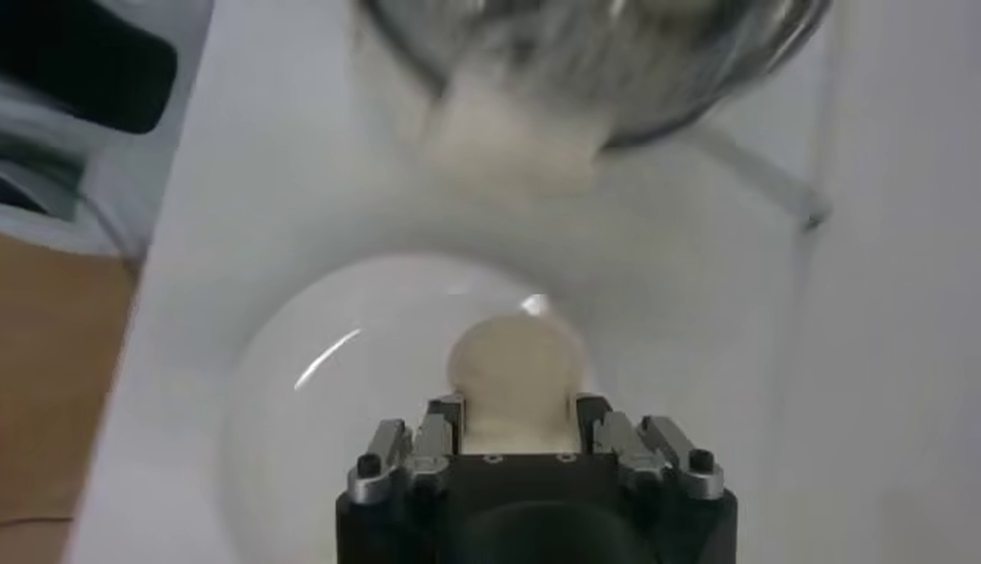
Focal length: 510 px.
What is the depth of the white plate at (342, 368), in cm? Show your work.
True size ≈ 27.3 cm
Opposite edges: (224, 515), (478, 264)
Apparent size = √((478 - 224)² + (515 - 264)²) = 357 px
Distance from the camera = focal length · true size / apparent size = 510 · 27.3 / 357 = 39.0 cm
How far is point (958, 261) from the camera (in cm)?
53.1
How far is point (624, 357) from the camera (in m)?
0.452
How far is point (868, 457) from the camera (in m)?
0.493
